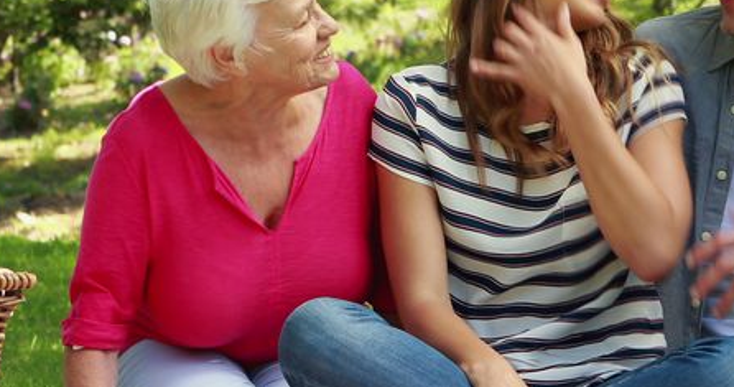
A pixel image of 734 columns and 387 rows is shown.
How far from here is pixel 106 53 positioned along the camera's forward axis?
56.2 ft

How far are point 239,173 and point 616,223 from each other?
0.79 metres

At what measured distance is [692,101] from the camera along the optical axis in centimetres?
361

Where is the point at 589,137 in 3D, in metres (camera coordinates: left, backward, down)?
(-0.40, -3.19, -0.10)

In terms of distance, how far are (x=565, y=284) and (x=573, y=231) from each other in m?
0.11

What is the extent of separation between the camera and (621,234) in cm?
322

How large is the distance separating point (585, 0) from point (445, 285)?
0.62 meters

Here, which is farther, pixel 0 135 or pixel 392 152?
pixel 0 135

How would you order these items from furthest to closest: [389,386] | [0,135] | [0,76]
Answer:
[0,135] > [0,76] > [389,386]

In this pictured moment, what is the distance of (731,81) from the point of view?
3613 mm

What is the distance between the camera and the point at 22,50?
13228mm

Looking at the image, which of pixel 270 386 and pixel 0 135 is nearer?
pixel 270 386

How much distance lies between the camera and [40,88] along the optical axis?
51.8 feet

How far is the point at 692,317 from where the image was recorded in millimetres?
3519

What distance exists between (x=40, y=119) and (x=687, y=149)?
12790 mm

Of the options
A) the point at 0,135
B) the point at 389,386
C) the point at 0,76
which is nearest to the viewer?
the point at 389,386

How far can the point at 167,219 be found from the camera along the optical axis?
3.51 m

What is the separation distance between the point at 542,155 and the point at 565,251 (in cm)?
19

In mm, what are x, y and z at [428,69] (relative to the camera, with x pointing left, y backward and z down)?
(-124, -3566, -248)

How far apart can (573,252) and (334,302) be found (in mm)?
471

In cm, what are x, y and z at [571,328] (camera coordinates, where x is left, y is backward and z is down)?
(-39, -338, 26)

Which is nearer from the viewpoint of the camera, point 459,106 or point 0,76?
point 459,106

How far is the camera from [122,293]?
350 cm
